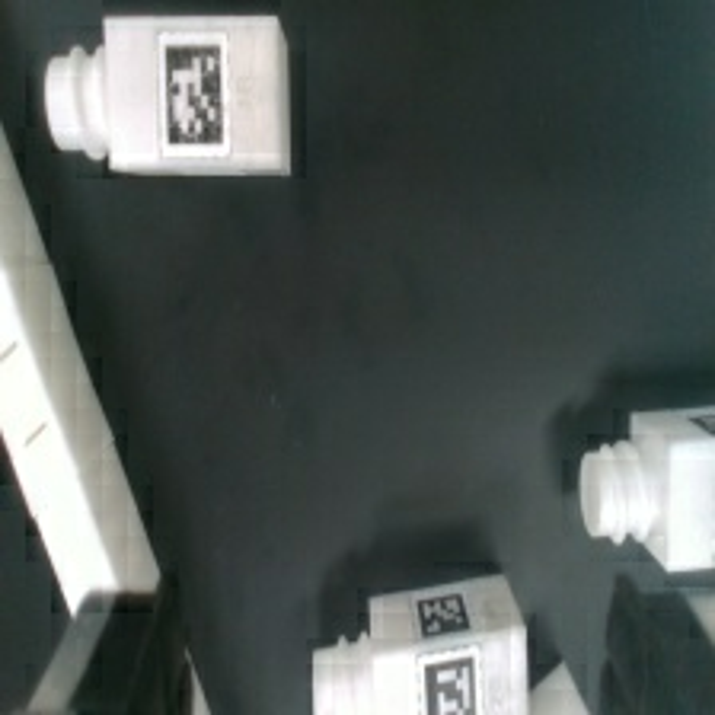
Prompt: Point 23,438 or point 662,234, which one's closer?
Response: point 23,438

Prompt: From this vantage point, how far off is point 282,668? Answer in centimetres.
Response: 23.3

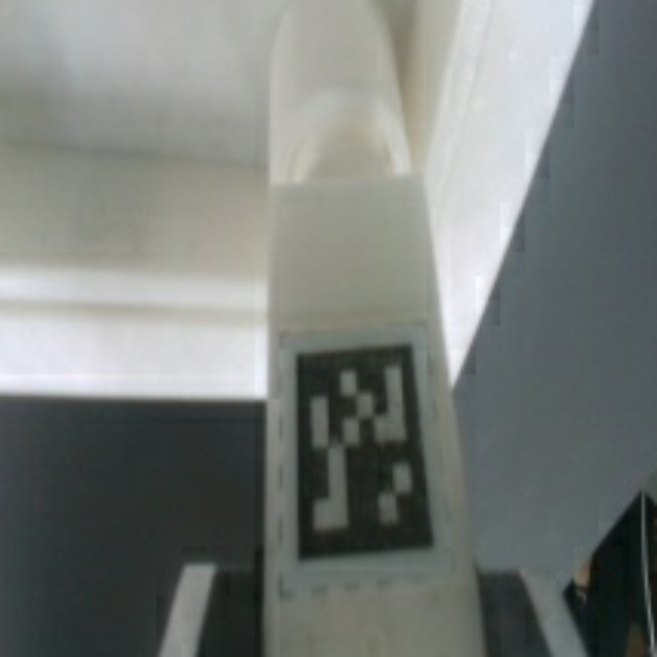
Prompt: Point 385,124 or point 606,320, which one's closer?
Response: point 385,124

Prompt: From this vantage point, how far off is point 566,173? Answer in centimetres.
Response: 15.8

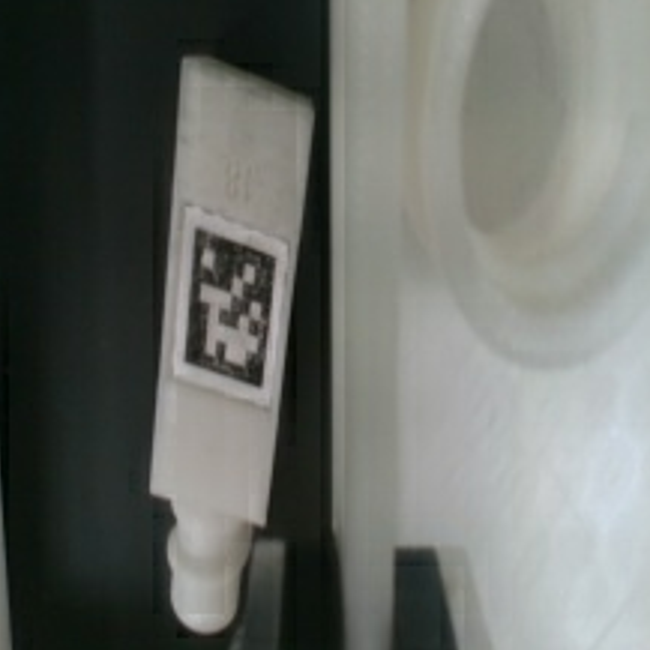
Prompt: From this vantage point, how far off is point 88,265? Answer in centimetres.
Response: 14.6

